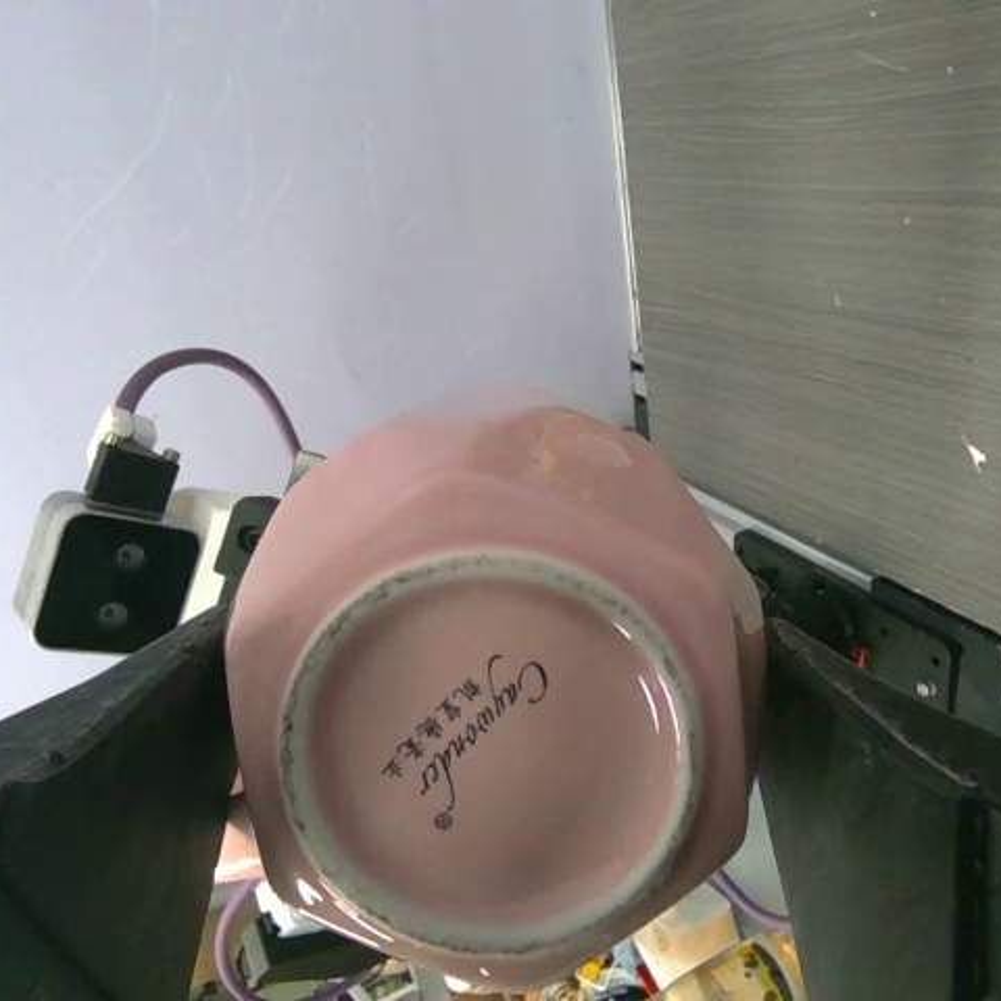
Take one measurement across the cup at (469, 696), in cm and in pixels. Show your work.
Actual size: about 6.5 cm
Edge pixels: (233, 717), (761, 672)
Apparent size = sqrt((761 - 233)^2 + (717 - 672)^2) = 530 px
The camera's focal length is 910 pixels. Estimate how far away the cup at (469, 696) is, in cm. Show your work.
Depth = focal length * actual size / apparent size = 910 * 6.5 / 530 = 11.2 cm
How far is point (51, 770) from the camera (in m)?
0.078
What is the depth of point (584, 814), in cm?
10.2
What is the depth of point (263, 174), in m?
0.654
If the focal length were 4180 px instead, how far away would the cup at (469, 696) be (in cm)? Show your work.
Depth = focal length * actual size / apparent size = 4180 * 6.5 / 530 = 51.3 cm
